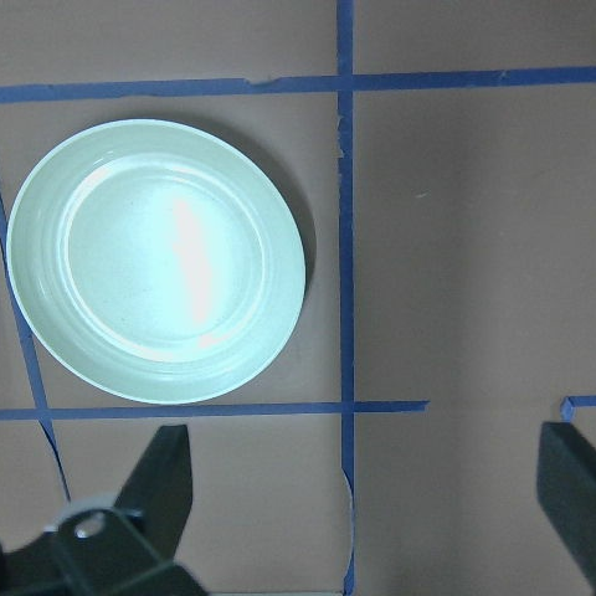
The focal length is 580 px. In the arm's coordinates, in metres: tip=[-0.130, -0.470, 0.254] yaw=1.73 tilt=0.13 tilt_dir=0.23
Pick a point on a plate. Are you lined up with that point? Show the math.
Plate: at (155, 251)
Where the gripper would land: (341, 230)
Error right in the picture ≈ -0.128 m
Error up in the picture ≈ -0.011 m
Picture right, in the arm's axes = (cos(yaw), sin(yaw)) = (cos(1.73), sin(1.73)) = (-0.159, 0.987)
Picture up, in the arm's axes = (-sin(yaw), cos(yaw)) = (-0.987, -0.159)
Move = error right * picture right + error up * picture up = -0.128 * (-0.159, 0.987) + (-0.011) * (-0.987, -0.159) = (0.031, -0.125) m
New position = tip + move = (-0.130, -0.470) + (0.031, -0.125) = (-0.099, -0.595) m
Length of the move = sqrt(0.031^2 + (-0.125)^2) = 0.129 m
Lined up (within 0.02 m)? 0.129 >= 0.02, so no
